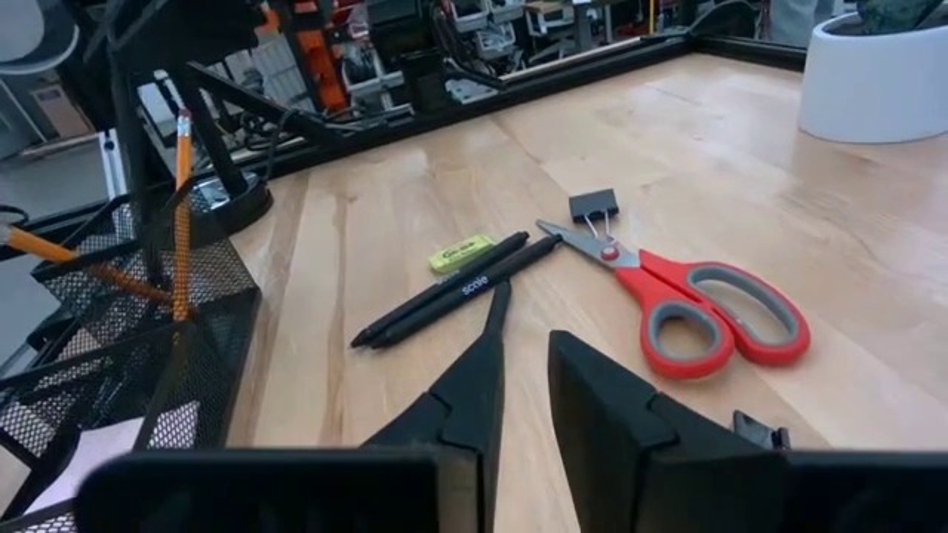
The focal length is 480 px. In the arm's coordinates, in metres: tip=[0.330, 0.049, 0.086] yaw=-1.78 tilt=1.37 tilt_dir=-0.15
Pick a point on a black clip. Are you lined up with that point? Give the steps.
Black clip: pixel (593, 205)
Spot straight below the gripper: below the picture
Gap right in the picture ≈ 0.052 m
Gap up in the picture ≈ 0.232 m
Picture right, in the arm's axes = (cos(yaw), sin(yaw)) = (cos(-1.78), sin(-1.78)) = (-0.208, -0.978)
Picture up, in the arm's axes = (-sin(yaw), cos(yaw)) = (0.978, -0.208)
Move = gap right × picture right + gap up × picture up = 0.052 × (-0.208, -0.978) + 0.232 × (0.978, -0.208) = (0.216, -0.099) m
Goal = tip + move = (0.330, 0.049) + (0.216, -0.099) = (0.546, -0.050) m
Distance to move = √(0.216² + (-0.099)²) = 0.238 m
Lined up (within 0.02 m)? 0.238 ≥ 0.02, so no
